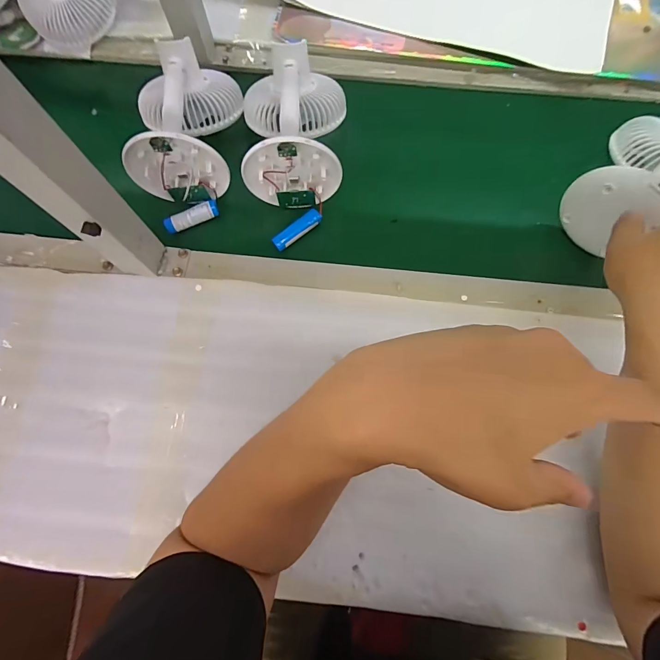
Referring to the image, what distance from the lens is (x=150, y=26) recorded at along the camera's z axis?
0.540m

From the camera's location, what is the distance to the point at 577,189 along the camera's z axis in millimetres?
381

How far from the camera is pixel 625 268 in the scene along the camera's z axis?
284mm

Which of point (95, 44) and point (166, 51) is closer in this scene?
point (166, 51)

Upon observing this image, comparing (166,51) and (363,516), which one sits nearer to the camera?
(363,516)

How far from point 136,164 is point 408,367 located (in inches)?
15.61

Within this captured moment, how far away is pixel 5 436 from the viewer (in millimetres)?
375

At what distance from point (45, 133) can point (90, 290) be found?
205 mm

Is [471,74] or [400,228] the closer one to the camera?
[471,74]

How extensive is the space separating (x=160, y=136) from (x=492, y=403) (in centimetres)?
38.6

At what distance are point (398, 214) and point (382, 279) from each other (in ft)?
0.963

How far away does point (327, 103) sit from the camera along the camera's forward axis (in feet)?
1.430

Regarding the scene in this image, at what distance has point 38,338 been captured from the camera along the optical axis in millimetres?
403

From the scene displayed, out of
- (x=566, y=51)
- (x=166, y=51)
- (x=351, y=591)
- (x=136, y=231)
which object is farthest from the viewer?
(x=566, y=51)

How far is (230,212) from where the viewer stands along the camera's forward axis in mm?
461

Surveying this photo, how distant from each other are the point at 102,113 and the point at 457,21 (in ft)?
1.924

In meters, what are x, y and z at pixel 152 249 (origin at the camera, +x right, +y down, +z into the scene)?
(-0.202, -0.091, 0.399)

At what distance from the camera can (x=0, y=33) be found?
51.4cm

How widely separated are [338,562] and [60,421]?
1.071 ft

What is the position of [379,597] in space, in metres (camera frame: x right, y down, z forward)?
(0.045, 0.247, 0.323)

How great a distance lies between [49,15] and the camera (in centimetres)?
49.1

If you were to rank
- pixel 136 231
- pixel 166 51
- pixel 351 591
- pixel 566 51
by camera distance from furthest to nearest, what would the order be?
pixel 566 51
pixel 166 51
pixel 136 231
pixel 351 591

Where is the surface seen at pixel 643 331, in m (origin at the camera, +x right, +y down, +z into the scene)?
(0.244, 0.001, 0.272)
